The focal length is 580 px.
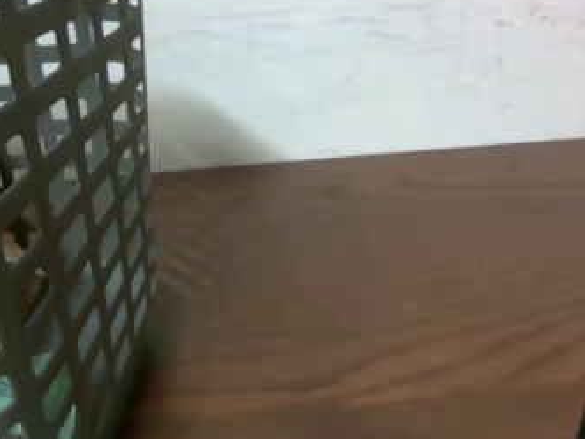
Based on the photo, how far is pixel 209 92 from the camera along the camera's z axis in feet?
1.908

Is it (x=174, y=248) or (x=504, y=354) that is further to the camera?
(x=174, y=248)

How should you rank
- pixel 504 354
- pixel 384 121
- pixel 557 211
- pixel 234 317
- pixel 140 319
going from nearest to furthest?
pixel 140 319, pixel 504 354, pixel 234 317, pixel 557 211, pixel 384 121

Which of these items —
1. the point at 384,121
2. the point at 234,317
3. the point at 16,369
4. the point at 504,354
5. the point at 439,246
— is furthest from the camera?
the point at 384,121

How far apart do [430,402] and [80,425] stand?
0.190 metres

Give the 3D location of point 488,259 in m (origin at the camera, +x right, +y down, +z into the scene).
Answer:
(0.152, 0.031, 0.450)

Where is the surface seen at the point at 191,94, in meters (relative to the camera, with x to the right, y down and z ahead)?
(-0.103, -0.126, 0.581)

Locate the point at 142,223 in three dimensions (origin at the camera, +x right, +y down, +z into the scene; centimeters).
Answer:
(-8.3, 0.3, 31.4)

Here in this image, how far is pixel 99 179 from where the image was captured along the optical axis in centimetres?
24.3

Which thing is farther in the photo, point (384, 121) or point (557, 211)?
point (384, 121)

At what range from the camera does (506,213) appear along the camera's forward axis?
51.1 cm

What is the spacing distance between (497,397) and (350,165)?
0.331 m

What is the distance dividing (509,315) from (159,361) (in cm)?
23.4

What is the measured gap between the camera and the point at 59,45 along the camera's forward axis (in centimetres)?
19.4

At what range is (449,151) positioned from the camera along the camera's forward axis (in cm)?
63.3

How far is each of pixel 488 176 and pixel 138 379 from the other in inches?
15.53

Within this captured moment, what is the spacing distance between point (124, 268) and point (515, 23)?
18.75 inches

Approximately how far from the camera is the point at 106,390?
273 mm

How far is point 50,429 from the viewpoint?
20.5 cm

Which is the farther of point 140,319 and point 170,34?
point 170,34

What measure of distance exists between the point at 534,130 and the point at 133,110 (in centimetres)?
49.1

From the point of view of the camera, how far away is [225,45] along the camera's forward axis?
22.05 inches

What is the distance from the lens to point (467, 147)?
64.0cm
